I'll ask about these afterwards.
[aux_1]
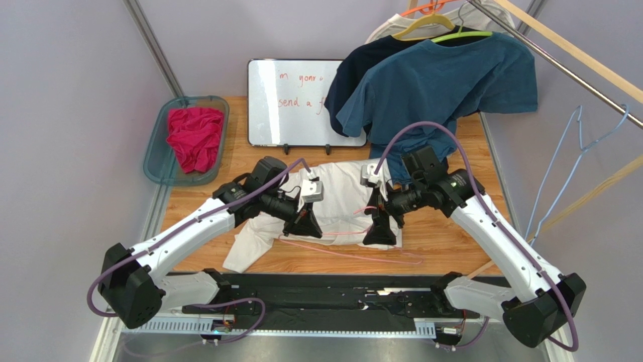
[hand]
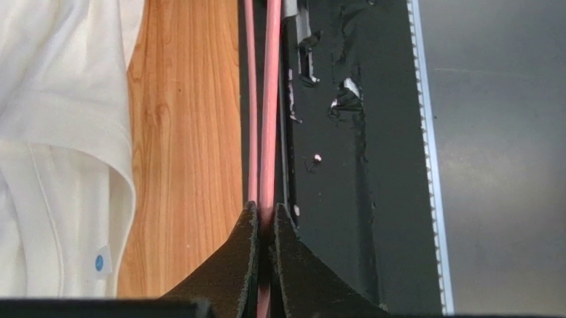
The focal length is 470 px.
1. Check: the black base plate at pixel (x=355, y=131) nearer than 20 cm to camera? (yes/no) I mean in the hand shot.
no
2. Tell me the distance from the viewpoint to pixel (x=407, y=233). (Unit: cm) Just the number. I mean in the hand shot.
36.8
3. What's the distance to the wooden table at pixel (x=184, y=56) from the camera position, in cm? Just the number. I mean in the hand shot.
33.8
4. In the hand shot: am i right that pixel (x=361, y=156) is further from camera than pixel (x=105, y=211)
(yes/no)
yes
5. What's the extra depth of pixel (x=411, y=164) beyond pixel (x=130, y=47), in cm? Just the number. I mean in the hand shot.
6.9
